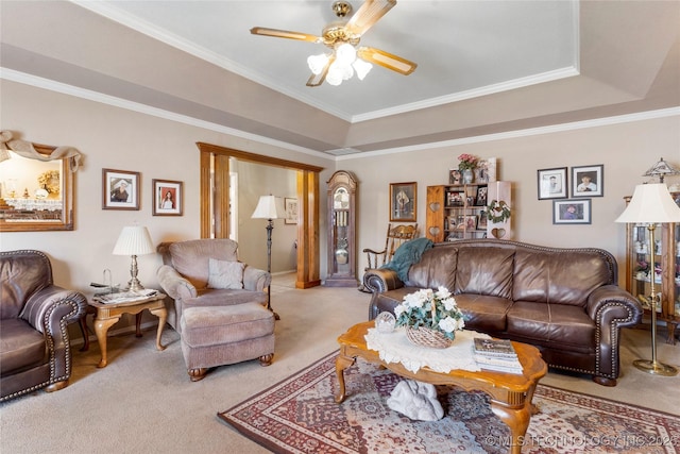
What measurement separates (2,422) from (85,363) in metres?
0.86

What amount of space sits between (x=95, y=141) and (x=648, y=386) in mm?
5280

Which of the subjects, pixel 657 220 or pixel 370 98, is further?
pixel 370 98

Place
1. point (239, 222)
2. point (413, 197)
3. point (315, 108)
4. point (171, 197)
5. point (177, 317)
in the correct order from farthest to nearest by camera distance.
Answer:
point (239, 222) → point (413, 197) → point (315, 108) → point (171, 197) → point (177, 317)

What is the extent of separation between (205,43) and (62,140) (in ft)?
5.45

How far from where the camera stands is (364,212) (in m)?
6.43

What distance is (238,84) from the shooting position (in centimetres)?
385

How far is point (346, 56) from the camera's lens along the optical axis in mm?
2418

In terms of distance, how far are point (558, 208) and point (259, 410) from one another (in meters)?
4.50

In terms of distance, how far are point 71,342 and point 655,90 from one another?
6.36 m

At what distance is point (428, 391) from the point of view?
83.8 inches

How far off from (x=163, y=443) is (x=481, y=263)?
10.5 feet

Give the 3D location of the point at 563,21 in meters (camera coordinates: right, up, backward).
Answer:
(1.86, 1.70, -2.80)

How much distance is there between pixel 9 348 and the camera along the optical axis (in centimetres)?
214

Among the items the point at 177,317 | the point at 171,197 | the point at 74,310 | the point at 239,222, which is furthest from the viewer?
the point at 239,222

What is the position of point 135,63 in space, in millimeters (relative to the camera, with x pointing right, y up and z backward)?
(-1854, 1483, -3061)

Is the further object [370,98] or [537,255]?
[370,98]

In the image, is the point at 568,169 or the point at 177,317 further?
the point at 568,169

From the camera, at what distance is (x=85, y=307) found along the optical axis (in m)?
2.58

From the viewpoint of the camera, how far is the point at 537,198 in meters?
4.78

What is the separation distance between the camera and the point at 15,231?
297cm

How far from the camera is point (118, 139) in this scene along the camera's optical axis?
3611mm

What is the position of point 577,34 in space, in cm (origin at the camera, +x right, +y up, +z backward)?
(205, 166, -291)
